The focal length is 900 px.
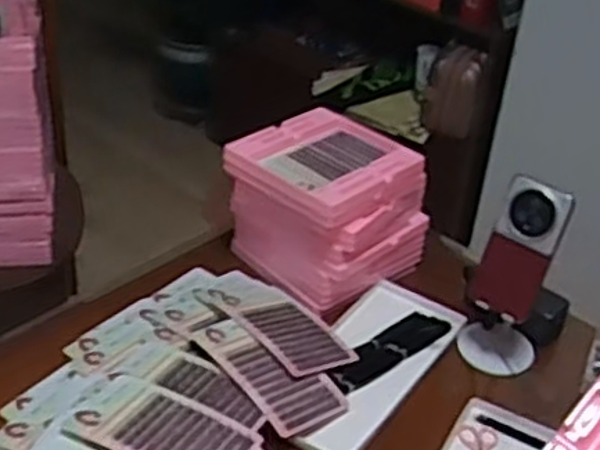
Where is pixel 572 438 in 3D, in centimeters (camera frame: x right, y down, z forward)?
(21.3, 16.7, 70.3)

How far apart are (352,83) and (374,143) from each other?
4.505ft

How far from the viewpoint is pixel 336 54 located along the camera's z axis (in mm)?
2798

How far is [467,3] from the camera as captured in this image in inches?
88.46

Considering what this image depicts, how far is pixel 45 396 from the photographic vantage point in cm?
102.7

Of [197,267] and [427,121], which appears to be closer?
[197,267]

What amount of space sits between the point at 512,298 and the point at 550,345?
0.13m

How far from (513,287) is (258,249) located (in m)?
0.36

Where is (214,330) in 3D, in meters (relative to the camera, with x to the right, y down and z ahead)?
(-0.103, 0.127, 1.095)

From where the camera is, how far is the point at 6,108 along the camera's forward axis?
159.0 cm

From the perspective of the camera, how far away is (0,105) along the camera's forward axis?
1.59 metres

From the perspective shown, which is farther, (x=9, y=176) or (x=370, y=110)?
(x=370, y=110)

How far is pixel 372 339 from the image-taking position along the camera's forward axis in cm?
115.0

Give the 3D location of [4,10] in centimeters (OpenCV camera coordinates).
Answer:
(-54.1, -39.4, 166.8)

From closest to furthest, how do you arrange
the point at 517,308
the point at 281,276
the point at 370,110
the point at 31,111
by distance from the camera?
the point at 517,308, the point at 281,276, the point at 31,111, the point at 370,110

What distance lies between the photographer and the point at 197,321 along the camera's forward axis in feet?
3.66

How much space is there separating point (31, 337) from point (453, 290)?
56.2cm

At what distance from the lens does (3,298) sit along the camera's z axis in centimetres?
194.9

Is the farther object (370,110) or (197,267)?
(370,110)

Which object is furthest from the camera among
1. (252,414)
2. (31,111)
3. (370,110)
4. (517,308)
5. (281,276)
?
(370,110)

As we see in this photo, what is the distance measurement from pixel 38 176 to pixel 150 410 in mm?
875

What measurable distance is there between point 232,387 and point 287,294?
0.737ft

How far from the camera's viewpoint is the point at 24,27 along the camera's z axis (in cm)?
158.7
